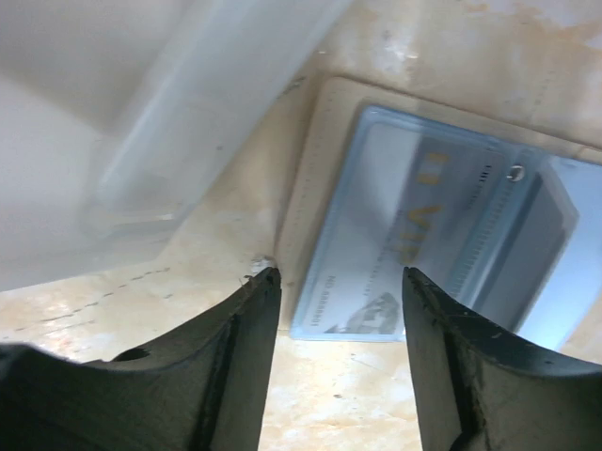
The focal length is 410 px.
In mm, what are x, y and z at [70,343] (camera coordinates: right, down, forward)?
(-86, 44, 160)

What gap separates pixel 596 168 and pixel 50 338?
214 millimetres

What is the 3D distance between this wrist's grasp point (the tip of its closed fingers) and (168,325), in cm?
6.9

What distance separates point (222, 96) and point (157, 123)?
21 millimetres

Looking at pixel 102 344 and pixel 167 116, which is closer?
pixel 167 116

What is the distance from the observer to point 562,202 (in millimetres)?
141

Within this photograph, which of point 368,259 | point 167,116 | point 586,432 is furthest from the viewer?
point 368,259

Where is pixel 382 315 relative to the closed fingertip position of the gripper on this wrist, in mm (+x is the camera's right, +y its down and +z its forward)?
(20, 18, 19)

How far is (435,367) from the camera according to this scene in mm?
91

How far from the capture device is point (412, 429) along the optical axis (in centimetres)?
22.3

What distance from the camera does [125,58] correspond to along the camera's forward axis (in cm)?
11.4

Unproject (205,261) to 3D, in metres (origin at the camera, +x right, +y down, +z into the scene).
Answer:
(-0.034, 0.013, 0.150)

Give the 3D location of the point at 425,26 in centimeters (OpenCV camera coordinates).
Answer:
(3.8, -6.0, 11.9)

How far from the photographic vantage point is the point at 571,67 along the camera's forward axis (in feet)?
0.428

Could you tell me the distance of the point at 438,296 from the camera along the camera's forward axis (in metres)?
0.109

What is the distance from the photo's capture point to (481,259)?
16.0 centimetres

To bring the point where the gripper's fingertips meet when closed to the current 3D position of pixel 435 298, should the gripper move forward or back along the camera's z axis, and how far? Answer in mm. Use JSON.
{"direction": "back", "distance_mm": 41}

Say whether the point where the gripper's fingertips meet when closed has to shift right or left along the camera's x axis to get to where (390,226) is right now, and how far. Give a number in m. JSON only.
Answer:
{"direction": "right", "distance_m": 0.019}

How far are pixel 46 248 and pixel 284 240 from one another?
78 millimetres

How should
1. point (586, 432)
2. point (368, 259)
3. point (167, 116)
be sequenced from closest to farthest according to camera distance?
point (586, 432) < point (167, 116) < point (368, 259)

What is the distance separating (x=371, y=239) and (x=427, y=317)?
0.167 ft

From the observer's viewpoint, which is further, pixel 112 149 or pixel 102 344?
pixel 102 344

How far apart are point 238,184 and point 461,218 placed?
0.083 meters

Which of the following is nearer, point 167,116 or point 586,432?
point 586,432

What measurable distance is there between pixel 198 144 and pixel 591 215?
5.94 inches

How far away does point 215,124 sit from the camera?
0.416 ft

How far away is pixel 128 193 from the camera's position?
13.3 centimetres
